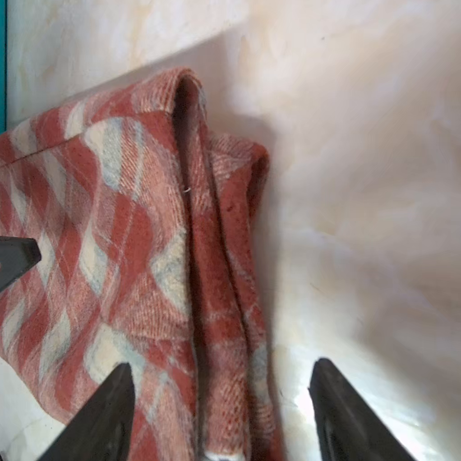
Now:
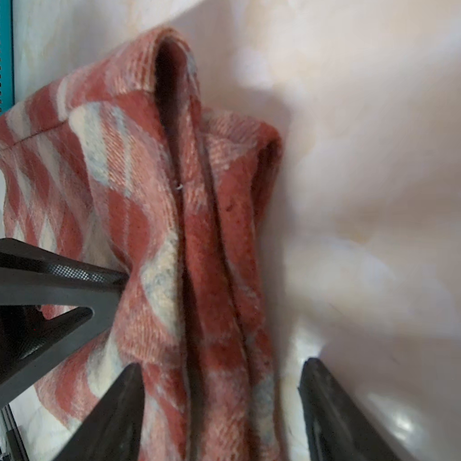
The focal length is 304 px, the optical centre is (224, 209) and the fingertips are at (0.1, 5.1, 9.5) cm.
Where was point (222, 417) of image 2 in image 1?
[226, 379]
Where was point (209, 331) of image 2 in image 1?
[214, 309]
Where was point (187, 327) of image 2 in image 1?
[194, 307]
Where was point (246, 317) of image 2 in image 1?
[243, 297]
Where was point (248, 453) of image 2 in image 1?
[248, 408]
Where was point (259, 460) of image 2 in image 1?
[256, 416]
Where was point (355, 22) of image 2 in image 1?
[321, 71]
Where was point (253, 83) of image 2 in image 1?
[245, 112]
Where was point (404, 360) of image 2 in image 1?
[366, 320]
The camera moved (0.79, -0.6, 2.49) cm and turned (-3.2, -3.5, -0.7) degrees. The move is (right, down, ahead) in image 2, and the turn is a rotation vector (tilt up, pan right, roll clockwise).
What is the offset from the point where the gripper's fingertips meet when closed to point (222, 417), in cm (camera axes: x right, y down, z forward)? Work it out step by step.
Match in image 1: (226, 379)
Lens distortion: small
Without the rotation = (226, 379) rotated by (3.2, 3.5, 0.7) degrees = (242, 358)
Parallax in y = 358 - 417 = -59 px
Pixels from centre = 358 - 209 = 149 px
Depth = (focal length * move down - pixels from centre * move ahead) / parallax = (304 * (-0.6) - 149 * 2.49) / (-59) = (-182.4 - 371.01) / (-59) = -553.41 / (-59) = 9.4 cm
Right of the camera: about -0.1 cm
Down from the camera: about 6.0 cm
From the fingertips = (right, down, depth) - fingertips = (-0.1, 6.0, 9.4) - (0.1, 5.1, 9.5) = (-0.2, 0.9, -0.1) cm
Between the fingers? yes
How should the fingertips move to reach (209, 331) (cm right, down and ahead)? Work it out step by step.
Match in image 1: (214, 309)
Lens distortion: small
Without the rotation = (214, 309) rotated by (3.2, 3.5, 0.7) degrees = (231, 290)
Parallax in y = 290 - 331 = -41 px
Pixels from centre = 290 - 209 = 81 px
Depth = (focal length * move down - pixels from centre * move ahead) / parallax = (304 * (-0.6) - 81 * 2.49) / (-41) = (-182.4 - 201.69) / (-41) = -384.09 / (-41) = 9.4 cm
Right of the camera: about -0.5 cm
Down from the camera: about 3.5 cm
From the fingertips = (right, down, depth) - fingertips = (-0.5, 3.5, 9.4) - (0.1, 5.1, 9.5) = (-0.6, -1.6, -0.1) cm
Between the fingers? maybe
